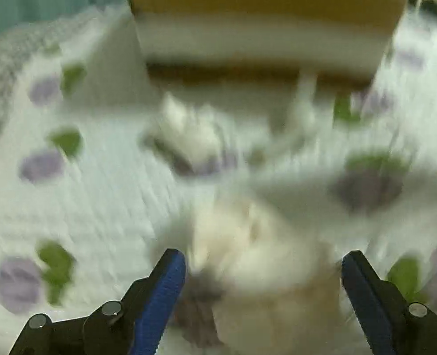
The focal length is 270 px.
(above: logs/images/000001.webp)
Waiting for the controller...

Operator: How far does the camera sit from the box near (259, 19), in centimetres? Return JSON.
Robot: {"estimate_cm": 17.3}
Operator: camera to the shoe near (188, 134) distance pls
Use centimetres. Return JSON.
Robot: {"estimate_cm": 18.3}
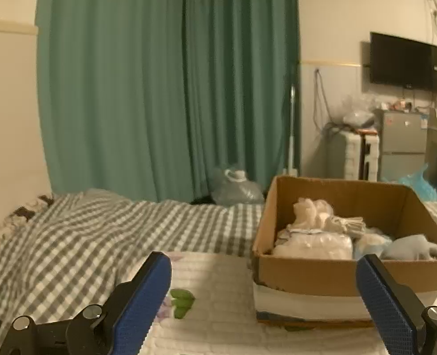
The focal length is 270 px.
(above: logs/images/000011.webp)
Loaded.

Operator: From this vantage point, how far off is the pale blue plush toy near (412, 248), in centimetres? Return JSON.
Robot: {"estimate_cm": 23.6}
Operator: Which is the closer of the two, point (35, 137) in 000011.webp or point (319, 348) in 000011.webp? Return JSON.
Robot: {"estimate": "point (319, 348) in 000011.webp"}
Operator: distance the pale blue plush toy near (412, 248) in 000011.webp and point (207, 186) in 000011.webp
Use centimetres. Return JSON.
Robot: {"estimate_cm": 212.5}
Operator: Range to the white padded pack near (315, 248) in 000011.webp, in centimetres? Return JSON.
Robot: {"estimate_cm": 24.9}
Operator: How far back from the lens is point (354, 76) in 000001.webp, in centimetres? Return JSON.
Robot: {"estimate_cm": 20.6}
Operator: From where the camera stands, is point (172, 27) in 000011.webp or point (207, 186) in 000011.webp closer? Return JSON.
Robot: {"estimate": "point (172, 27) in 000011.webp"}
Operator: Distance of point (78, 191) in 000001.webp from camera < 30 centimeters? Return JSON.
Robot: {"estimate": true}
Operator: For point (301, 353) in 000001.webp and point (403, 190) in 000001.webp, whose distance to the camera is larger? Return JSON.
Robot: {"estimate": "point (403, 190) in 000001.webp"}
